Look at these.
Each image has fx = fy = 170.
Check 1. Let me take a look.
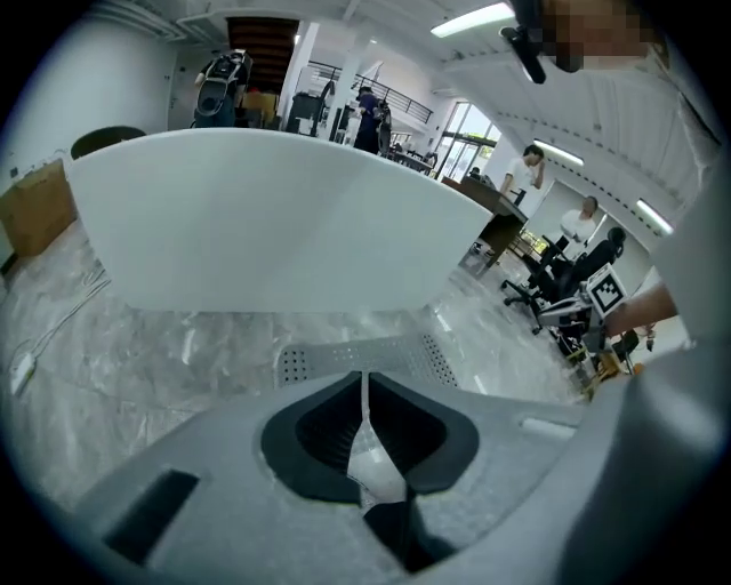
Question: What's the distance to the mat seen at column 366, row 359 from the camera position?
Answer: 23.3 inches

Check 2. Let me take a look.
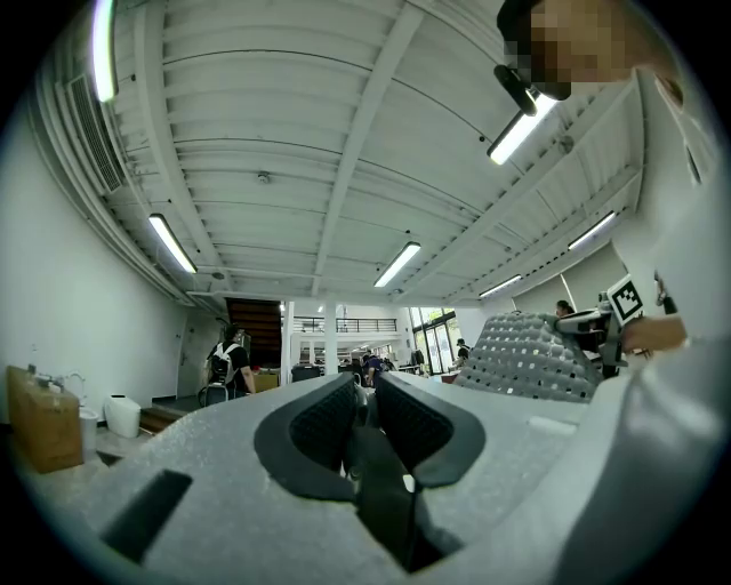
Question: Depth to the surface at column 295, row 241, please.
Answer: 87.9 inches

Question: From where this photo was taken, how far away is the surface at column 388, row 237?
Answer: 91.5 inches

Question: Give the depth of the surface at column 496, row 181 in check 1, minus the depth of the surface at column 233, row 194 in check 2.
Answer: 102.7 inches

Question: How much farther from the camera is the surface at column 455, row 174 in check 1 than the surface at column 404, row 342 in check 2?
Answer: 41.6 inches

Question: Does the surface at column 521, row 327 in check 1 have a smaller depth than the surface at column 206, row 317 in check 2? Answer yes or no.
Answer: yes

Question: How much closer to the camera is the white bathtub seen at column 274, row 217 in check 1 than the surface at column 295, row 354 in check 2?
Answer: 148.5 inches

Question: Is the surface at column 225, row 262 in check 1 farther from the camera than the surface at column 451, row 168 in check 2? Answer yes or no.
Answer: no

